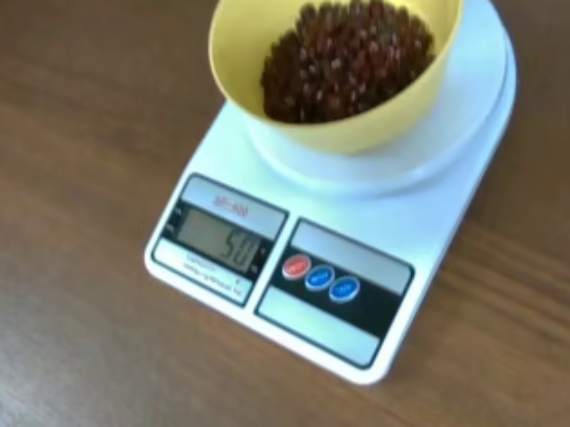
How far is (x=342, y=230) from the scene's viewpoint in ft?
0.98

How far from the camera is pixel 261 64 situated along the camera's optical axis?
320 millimetres

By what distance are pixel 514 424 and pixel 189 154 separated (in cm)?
24.2

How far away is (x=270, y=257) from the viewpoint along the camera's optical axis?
308 mm

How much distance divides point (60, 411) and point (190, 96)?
0.21 m

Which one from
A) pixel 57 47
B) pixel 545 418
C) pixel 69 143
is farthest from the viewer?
pixel 57 47

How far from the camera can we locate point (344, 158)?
0.964ft

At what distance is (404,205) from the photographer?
29.1cm

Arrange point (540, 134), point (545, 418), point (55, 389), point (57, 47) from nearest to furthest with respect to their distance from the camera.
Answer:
point (545, 418) < point (540, 134) < point (55, 389) < point (57, 47)

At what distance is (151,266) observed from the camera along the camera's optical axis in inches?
13.17

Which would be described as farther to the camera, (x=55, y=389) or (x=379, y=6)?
(x=55, y=389)

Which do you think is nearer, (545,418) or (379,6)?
(545,418)

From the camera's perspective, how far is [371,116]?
9.85 inches

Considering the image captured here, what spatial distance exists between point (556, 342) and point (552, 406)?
0.03m

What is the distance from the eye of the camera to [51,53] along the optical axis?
17.80 inches

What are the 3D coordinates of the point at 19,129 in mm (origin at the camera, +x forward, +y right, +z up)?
(431, -190, 60)

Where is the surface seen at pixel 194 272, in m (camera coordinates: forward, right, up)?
(0.322, -0.049, -0.033)

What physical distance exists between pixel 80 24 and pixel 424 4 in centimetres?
27.5

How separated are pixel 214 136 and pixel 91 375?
0.15 metres

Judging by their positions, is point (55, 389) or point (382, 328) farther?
point (55, 389)

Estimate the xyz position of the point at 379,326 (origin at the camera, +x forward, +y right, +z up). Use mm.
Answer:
(277, 45, -54)

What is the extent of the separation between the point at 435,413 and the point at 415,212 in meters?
0.10

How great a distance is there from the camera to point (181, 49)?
0.41 meters
